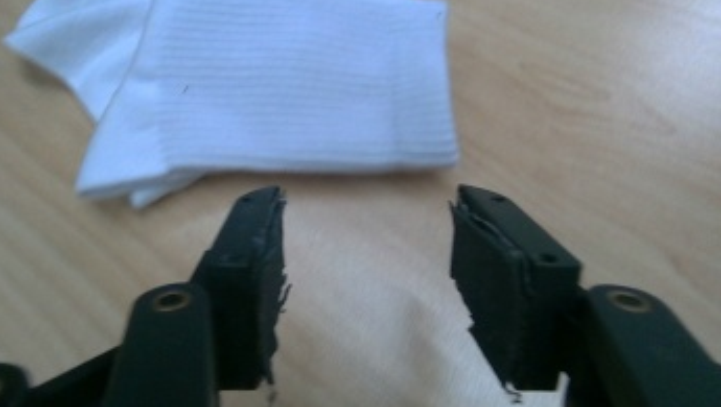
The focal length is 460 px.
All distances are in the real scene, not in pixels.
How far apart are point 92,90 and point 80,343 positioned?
10.7 cm

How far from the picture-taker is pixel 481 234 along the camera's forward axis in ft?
0.293

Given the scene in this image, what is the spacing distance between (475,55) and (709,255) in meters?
0.112

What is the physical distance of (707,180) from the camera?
170mm

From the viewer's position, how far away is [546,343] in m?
0.079

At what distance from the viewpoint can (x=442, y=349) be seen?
146 mm

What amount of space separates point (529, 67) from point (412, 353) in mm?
127

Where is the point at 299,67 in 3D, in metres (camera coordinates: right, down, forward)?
(-0.023, -0.051, 0.168)

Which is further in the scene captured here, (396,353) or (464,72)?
(464,72)

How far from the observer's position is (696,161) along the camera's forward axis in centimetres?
17.3

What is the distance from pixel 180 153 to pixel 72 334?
0.073 metres

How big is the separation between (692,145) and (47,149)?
10.07 inches

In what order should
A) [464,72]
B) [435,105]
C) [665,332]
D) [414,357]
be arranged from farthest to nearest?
[464,72] → [435,105] → [414,357] → [665,332]

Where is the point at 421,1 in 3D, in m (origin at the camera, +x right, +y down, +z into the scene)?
(0.024, -0.082, 0.183)

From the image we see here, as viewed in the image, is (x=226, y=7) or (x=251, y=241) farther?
(x=226, y=7)

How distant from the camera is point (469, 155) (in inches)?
6.94

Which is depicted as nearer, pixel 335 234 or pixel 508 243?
pixel 508 243

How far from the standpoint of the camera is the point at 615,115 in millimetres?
182

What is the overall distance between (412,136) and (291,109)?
1.80 inches

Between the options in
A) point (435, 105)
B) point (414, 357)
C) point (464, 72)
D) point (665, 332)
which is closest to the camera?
point (665, 332)

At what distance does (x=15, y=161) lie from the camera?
0.588 feet

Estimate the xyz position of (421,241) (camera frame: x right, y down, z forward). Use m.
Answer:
(0.021, 0.013, 0.162)

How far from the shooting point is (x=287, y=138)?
165mm
